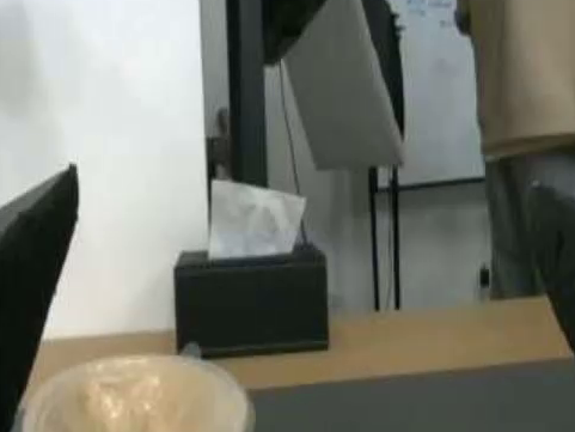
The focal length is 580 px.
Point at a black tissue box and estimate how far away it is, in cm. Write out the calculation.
Pixel: (262, 305)
Opposite edges: (176, 306), (326, 295)
Size in pixels = sqrt((326 - 176)**2 + (306 - 295)**2) = 150 px
Real size ~ 19.3 cm
Depth = focal length * real size / size in pixels = 580 * 19.3 / 150 = 74.6 cm
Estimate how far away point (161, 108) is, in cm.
90.1
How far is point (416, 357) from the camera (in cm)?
72.1
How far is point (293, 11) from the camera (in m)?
1.045
